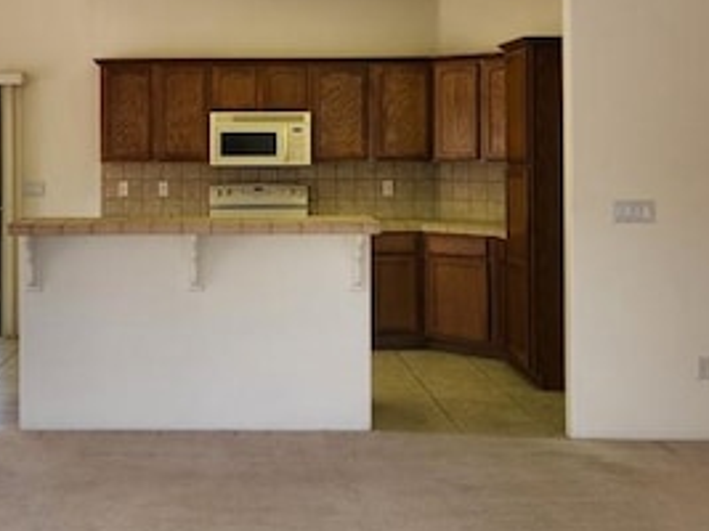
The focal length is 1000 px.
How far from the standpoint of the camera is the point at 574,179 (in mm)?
5277

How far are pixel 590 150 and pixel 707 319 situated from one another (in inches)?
40.8

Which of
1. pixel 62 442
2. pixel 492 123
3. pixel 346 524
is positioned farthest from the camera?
pixel 492 123

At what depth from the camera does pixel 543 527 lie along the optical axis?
13.8 feet

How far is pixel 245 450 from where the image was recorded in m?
5.06

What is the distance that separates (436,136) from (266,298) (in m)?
2.82

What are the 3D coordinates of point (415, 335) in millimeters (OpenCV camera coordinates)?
(434, 503, 7805)

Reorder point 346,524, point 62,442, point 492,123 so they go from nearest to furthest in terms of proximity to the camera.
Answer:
point 346,524 < point 62,442 < point 492,123

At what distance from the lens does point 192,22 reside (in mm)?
7635

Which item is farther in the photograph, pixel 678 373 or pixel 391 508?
pixel 678 373

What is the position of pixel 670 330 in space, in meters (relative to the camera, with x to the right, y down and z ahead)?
(1.57, 0.30, 5.42)

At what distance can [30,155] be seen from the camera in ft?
25.4

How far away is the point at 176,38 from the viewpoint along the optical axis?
25.1 ft

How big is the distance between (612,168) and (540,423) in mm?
1451

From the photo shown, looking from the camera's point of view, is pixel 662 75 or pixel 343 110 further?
pixel 343 110

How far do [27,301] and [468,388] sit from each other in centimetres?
281

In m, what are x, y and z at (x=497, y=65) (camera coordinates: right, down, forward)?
(1.02, -1.45, 7.25)

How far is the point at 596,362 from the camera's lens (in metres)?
5.39

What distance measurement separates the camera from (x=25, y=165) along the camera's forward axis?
774cm

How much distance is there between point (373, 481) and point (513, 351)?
2640 mm

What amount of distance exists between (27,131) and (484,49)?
12.0 ft

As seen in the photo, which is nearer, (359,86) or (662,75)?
(662,75)

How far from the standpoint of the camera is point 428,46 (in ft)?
25.9
